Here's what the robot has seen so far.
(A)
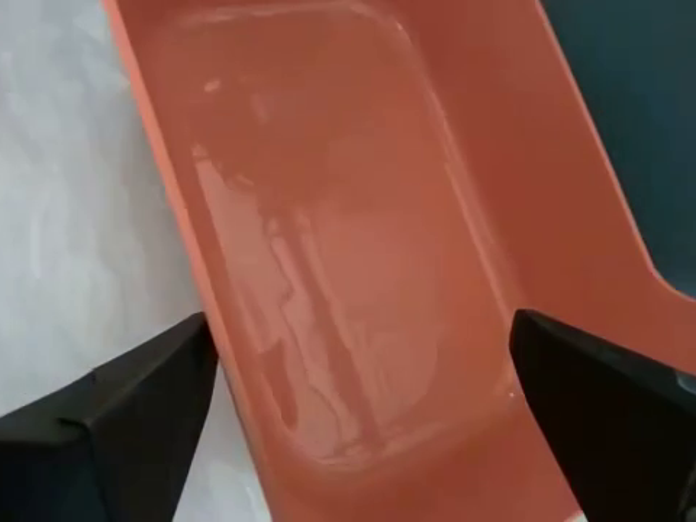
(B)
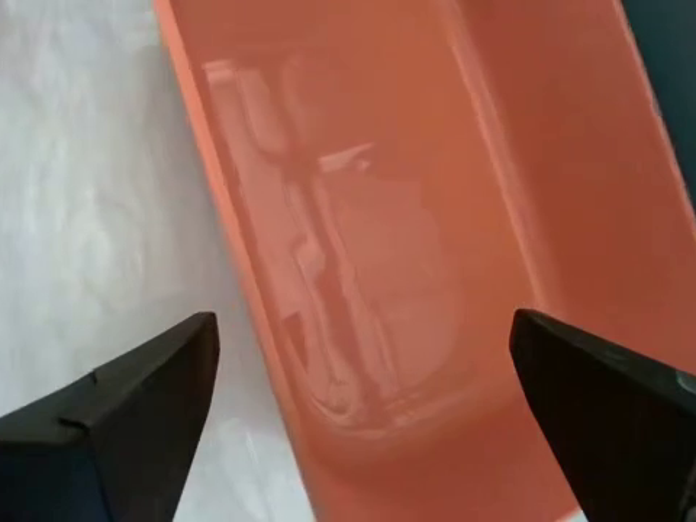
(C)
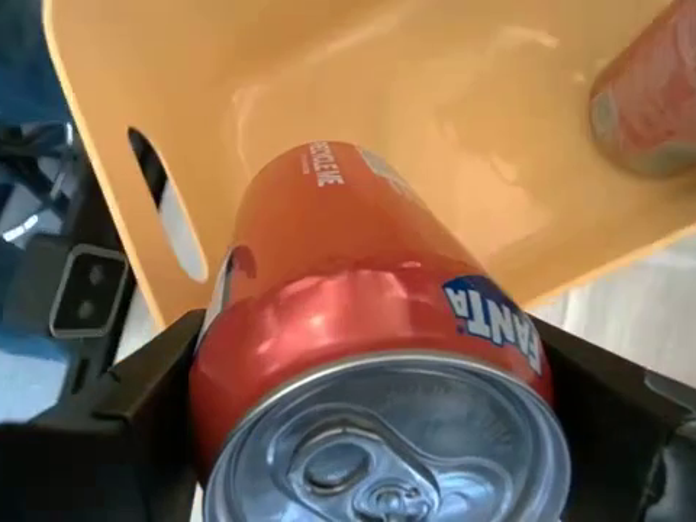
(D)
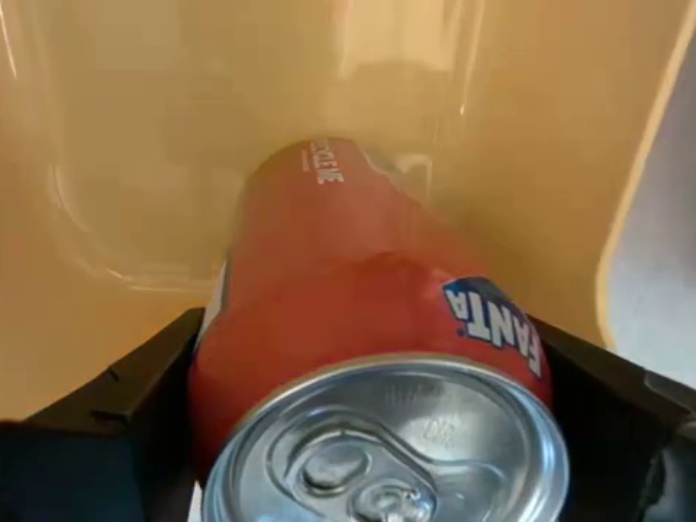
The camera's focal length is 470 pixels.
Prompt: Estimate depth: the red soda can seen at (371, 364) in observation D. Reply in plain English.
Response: About 5.8 cm.

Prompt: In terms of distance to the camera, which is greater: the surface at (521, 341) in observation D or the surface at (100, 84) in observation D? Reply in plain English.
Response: Looks like the surface at (100, 84) in observation D.

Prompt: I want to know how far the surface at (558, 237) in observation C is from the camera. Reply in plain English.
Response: Estimated at 23.1 cm.

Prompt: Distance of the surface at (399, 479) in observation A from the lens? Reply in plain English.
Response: Estimated at 20.6 cm.

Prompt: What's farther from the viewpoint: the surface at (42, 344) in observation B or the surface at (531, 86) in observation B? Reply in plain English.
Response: the surface at (531, 86) in observation B

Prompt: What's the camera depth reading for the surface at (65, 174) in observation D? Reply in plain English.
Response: Its depth is about 15.7 cm.

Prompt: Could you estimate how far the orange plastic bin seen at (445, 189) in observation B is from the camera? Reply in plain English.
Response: Close to 23.0 cm.

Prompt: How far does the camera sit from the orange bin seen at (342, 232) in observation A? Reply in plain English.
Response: Around 22.5 cm.

